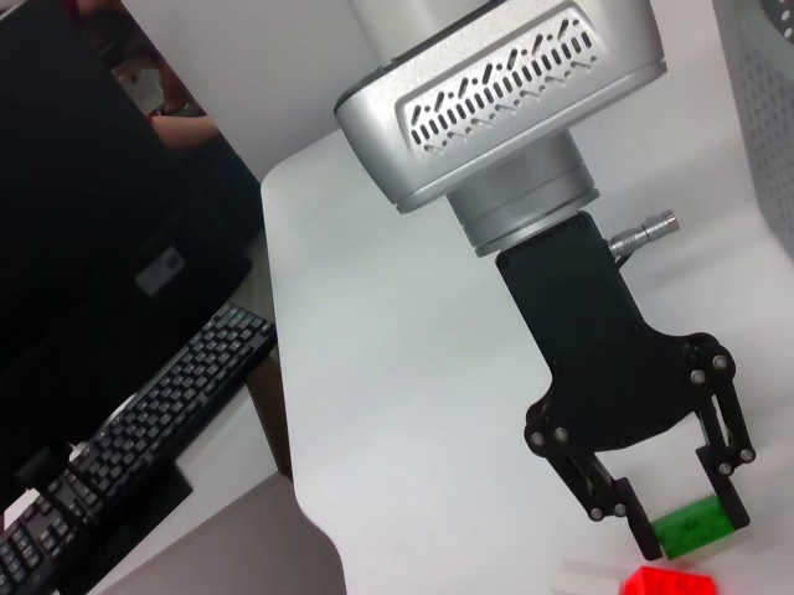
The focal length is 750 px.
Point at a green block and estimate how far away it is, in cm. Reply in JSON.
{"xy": [701, 523], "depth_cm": 33.2}
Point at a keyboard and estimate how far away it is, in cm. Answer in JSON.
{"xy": [147, 434], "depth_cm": 85.9}
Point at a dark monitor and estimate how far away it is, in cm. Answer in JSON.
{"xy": [117, 260], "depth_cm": 72.3}
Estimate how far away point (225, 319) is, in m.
0.94
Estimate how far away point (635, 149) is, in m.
0.52
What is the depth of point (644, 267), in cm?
45.1
